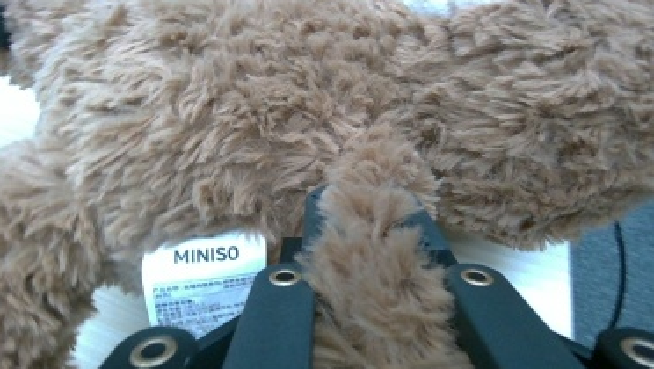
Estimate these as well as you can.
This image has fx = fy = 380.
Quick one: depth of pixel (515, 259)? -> 22.3 cm
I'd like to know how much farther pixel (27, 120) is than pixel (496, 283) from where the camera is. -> 22.2 cm
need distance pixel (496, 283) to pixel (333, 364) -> 3.4 cm
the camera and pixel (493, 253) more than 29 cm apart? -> nope
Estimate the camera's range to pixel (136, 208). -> 9.5 cm
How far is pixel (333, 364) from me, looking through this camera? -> 6.4 cm
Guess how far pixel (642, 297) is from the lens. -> 87.4 cm
